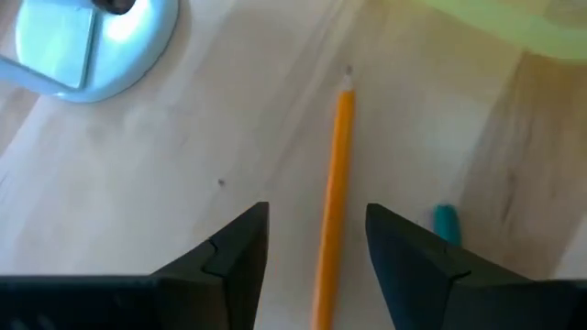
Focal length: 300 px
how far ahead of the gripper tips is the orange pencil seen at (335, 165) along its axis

25 mm

